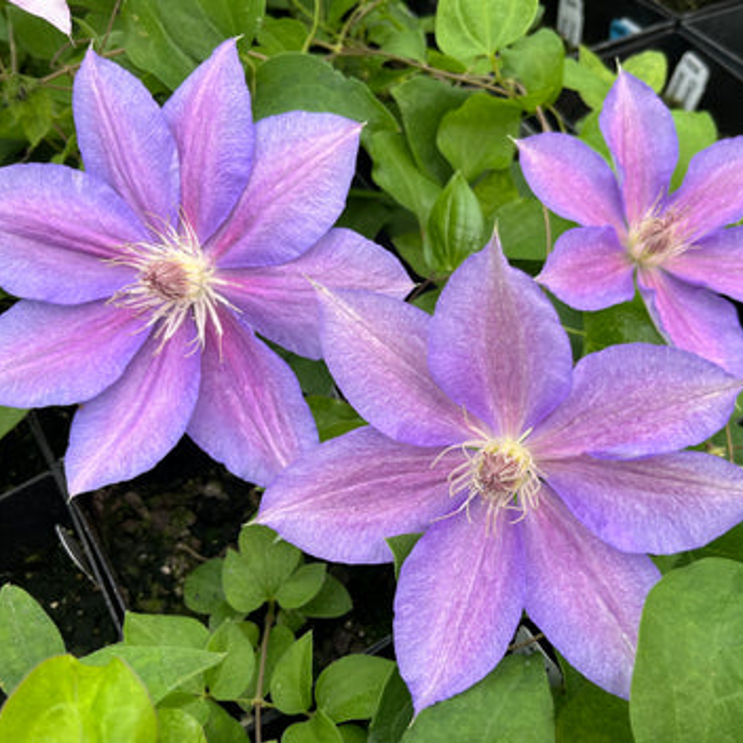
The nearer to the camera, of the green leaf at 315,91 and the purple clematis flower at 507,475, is the purple clematis flower.
